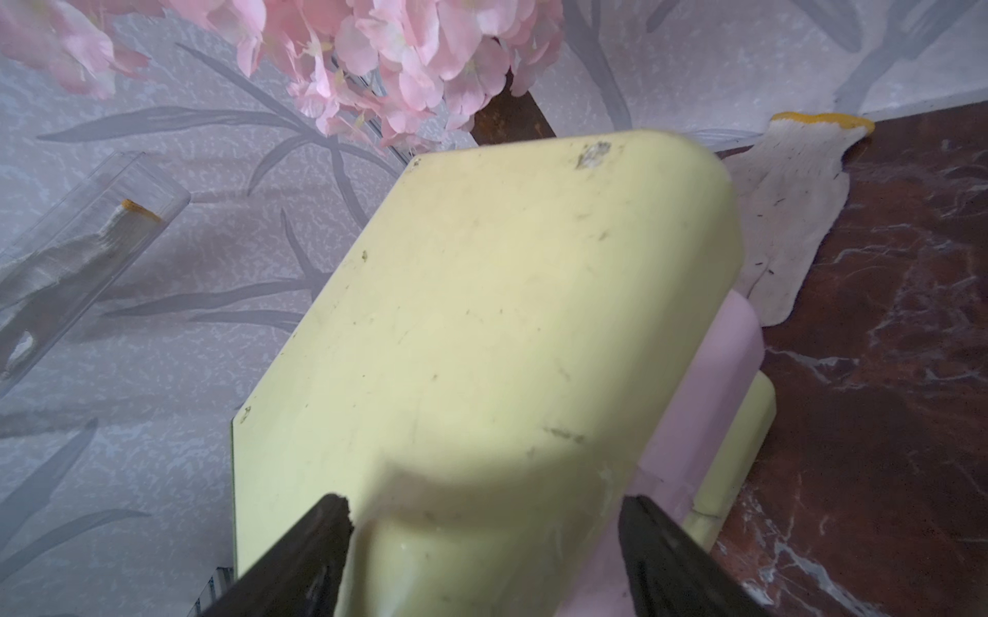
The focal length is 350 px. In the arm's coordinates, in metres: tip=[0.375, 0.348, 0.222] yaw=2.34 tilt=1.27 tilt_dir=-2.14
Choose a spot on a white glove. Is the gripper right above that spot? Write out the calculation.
White glove: pixel (791, 214)
Where the gripper would land: (484, 509)
Offset right in the image ≈ 0.170 m
Offset up in the image ≈ 0.227 m
Image right, in the arm's axes = (cos(yaw), sin(yaw)) = (cos(2.34), sin(2.34)) = (-0.696, 0.718)
Image up, in the arm's axes = (-sin(yaw), cos(yaw)) = (-0.718, -0.696)
Move = offset right * image right + offset up * image up = 0.170 * (-0.696, 0.718) + 0.227 * (-0.718, -0.696) = (-0.281, -0.036) m
Goal = tip + move = (0.375, 0.348) + (-0.281, -0.036) = (0.094, 0.312) m
Distance to move = sqrt((-0.281)^2 + (-0.036)^2) = 0.283 m
Lined up (within 0.02 m)? 0.283 >= 0.02, so no
